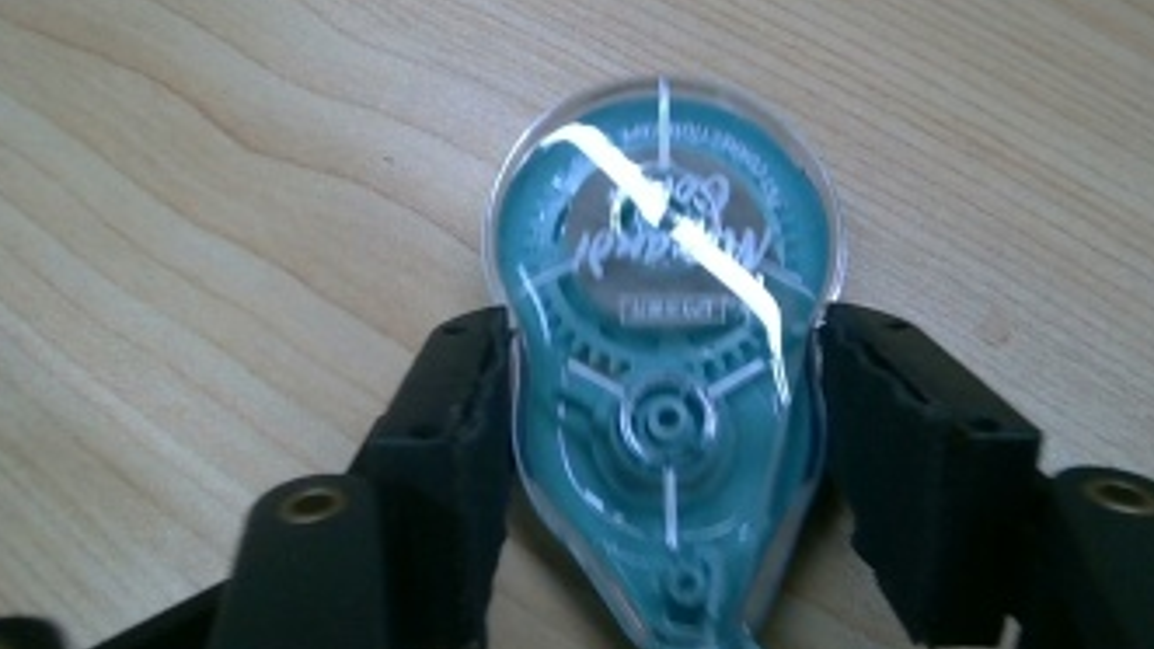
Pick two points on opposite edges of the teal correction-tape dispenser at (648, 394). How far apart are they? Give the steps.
Real size ≈ 6.5 cm
Edge pixels: (624, 628), (682, 86)
Size in the image = √((682 - 624)² + (628 - 86)²) = 545 px
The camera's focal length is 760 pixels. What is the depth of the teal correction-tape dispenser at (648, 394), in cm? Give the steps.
Distance = focal length · real size / size in the image = 760 · 6.5 / 545 = 9.1 cm
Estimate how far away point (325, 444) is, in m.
0.11
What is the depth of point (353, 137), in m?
0.13
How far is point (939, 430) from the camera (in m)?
0.07
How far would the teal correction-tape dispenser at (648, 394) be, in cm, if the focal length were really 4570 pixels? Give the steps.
Distance = focal length · real size / size in the image = 4570 · 6.5 / 545 = 54.5 cm
